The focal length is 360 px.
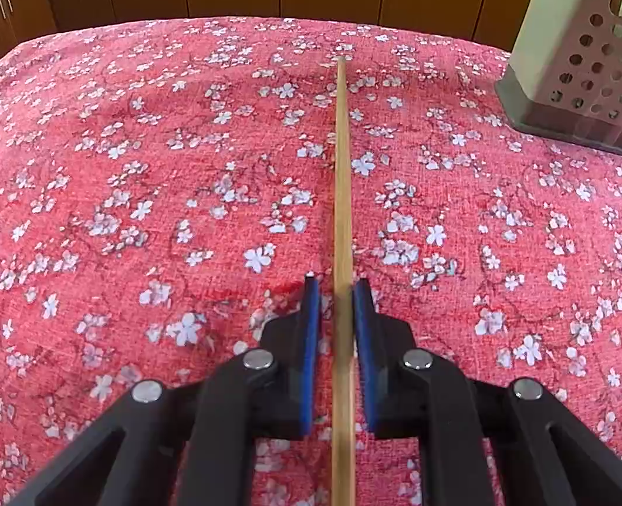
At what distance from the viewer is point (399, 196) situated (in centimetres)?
15.7

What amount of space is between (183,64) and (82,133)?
0.086 metres

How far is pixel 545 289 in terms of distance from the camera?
13.2cm

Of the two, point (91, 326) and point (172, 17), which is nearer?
point (91, 326)

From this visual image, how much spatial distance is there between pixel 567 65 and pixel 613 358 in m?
0.159

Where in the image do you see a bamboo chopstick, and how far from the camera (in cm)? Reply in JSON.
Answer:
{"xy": [341, 172], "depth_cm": 15.6}

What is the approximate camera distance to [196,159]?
0.543ft

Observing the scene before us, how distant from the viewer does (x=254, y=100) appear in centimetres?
19.1

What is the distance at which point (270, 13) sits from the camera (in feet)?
3.730

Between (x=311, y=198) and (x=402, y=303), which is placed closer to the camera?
(x=402, y=303)

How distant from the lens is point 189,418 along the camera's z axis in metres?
0.072

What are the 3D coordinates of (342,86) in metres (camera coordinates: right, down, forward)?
(0.018, -0.098, 0.196)

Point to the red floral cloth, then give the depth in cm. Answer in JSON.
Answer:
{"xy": [101, 185], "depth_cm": 15.6}

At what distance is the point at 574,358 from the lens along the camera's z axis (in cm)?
11.5

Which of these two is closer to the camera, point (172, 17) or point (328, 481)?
point (328, 481)

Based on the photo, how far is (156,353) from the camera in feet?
0.384

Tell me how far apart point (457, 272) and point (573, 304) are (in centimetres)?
5.9

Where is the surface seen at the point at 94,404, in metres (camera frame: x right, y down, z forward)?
(-0.077, 0.057, 0.105)

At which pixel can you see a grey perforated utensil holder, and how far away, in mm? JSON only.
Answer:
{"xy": [613, 55], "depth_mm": 128}

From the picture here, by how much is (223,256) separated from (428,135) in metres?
0.124
